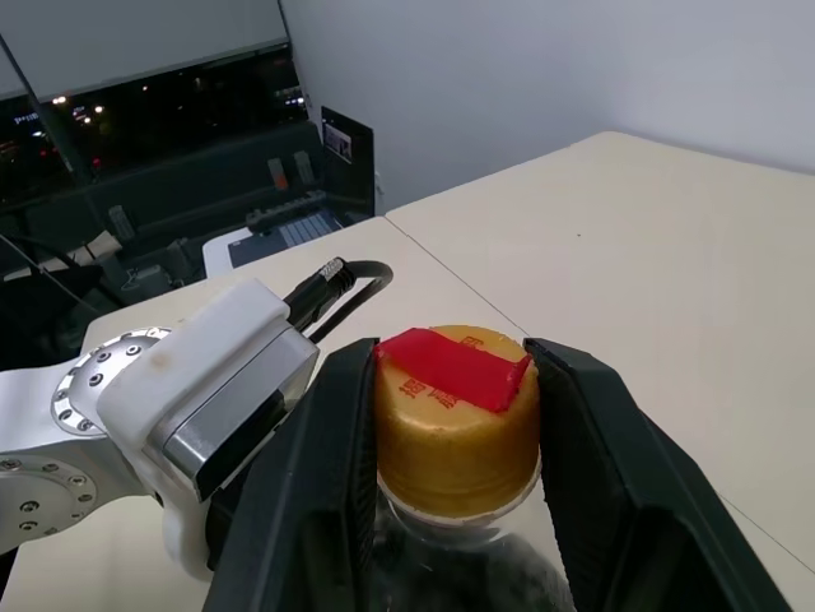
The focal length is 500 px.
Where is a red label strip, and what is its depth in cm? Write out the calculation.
Location: (462, 370)
Endpoints: (376, 349), (518, 385)
Size in pixels = √((518 - 376)² + (385 - 349)²) = 146 px
Actual size ≈ 2.6 cm
Distance from the camera = focal length × actual size / size in pixels = 500 × 2.6 / 146 = 8.9 cm
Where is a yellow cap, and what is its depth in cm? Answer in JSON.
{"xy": [456, 459], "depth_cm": 7.7}
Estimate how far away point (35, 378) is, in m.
0.196
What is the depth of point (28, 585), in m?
0.292
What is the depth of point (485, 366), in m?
0.085
